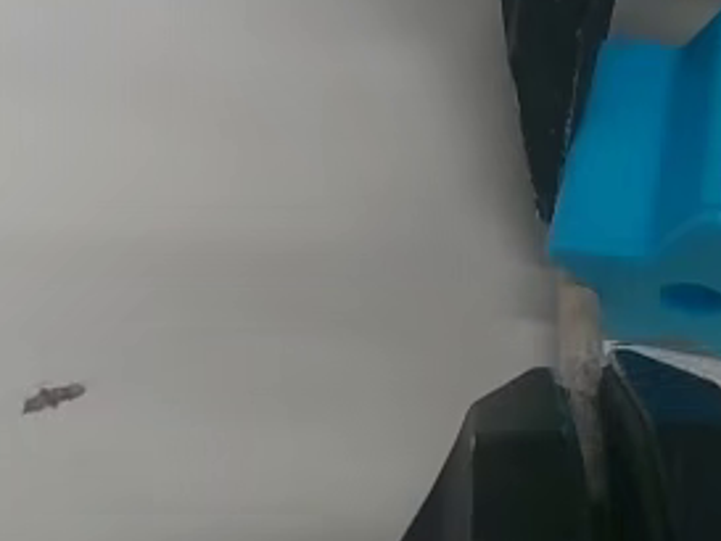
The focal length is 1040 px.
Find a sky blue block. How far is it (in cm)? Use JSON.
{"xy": [711, 178], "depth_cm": 10.6}
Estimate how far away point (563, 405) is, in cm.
8.9
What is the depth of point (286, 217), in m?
0.135
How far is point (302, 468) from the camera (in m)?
0.120
